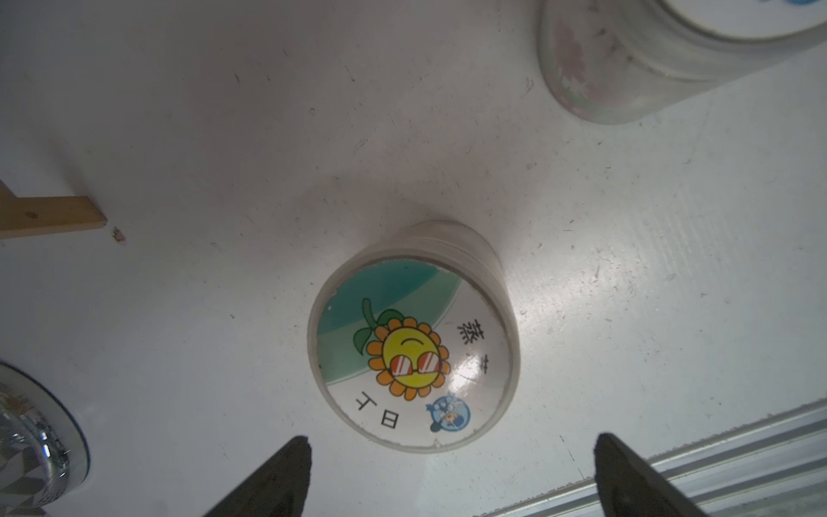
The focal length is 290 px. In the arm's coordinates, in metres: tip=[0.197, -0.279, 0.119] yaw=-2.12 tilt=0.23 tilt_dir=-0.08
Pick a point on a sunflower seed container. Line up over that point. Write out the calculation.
Sunflower seed container: at (413, 335)
Going straight down, the gripper lands at: (444, 405)
Offset right in the picture ≈ -0.012 m
Offset up in the picture ≈ 0.027 m
Picture right, in the arm's axes = (cos(yaw), sin(yaw)) = (cos(-2.12), sin(-2.12)) = (-0.522, -0.853)
Picture up, in the arm's axes = (-sin(yaw), cos(yaw)) = (0.853, -0.522)
Move = offset right × picture right + offset up × picture up = -0.012 × (-0.522, -0.853) + 0.027 × (0.853, -0.522) = (0.029, -0.004) m
Target = tip + move = (0.197, -0.279) + (0.029, -0.004) = (0.226, -0.283) m
Distance to move = √(0.029² + (-0.004)²) = 0.029 m
Lined up to begin with (within 0.02 m)? 0.029 ≥ 0.02, so no
